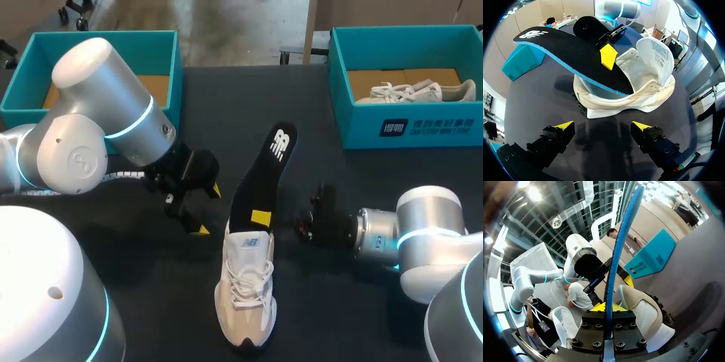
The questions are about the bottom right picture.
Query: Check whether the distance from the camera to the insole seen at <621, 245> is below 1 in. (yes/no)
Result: No
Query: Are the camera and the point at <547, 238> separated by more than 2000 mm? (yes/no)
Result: Yes
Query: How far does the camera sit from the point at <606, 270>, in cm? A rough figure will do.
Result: About 23 cm
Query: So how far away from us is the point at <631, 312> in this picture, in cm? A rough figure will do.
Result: About 8 cm
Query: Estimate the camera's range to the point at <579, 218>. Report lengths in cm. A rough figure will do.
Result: About 359 cm
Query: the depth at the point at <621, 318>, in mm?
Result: About 70 mm
